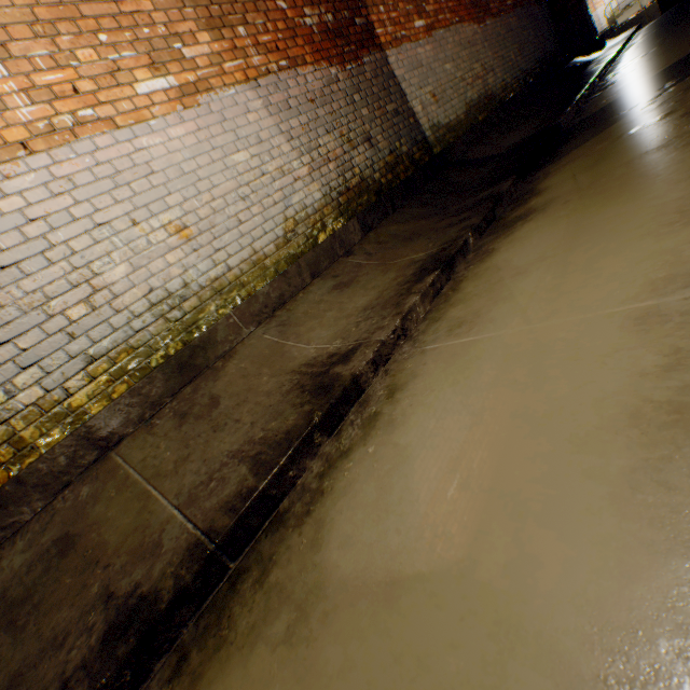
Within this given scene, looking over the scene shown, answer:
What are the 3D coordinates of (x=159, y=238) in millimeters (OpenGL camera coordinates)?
(-1457, 832, -2703)

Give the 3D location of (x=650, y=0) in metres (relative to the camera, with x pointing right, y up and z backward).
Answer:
(15.95, 17.97, -18.00)

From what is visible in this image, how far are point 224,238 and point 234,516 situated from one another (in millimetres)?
2421

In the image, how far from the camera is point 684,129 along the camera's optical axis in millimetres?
2076

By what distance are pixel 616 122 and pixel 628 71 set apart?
3514 mm

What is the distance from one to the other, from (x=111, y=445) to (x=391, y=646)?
2.19m

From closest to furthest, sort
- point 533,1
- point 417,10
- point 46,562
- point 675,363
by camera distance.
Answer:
1. point 675,363
2. point 46,562
3. point 417,10
4. point 533,1

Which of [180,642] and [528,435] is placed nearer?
[528,435]

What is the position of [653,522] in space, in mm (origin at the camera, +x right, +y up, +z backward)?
(572, -328, -639)

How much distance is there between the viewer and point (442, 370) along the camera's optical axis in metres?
1.52

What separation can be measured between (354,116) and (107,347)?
12.8 ft

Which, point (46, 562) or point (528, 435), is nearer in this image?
point (528, 435)

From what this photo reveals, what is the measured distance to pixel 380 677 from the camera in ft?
2.31

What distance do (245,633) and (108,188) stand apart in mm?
2907

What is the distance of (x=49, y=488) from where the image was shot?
202 centimetres

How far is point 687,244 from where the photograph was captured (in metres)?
1.21

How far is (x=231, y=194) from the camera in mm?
3139

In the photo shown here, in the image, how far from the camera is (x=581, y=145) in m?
3.32

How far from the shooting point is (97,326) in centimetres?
237

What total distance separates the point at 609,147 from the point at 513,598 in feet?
11.1

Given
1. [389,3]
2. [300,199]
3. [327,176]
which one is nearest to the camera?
[300,199]

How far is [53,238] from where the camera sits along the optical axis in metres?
2.30

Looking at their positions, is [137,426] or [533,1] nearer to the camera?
[137,426]
